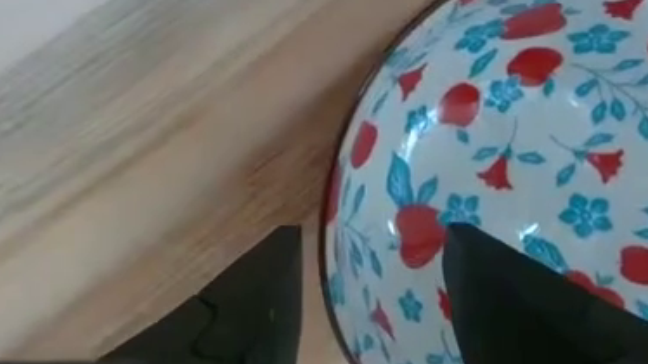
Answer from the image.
The forward distance from the fingertips along the gripper's pointing direction to the floral bowl at (531, 184) is 2.5 inches.
The lateral move that lines the hand up with the floral bowl at (531, 184) is 2.1 inches right.
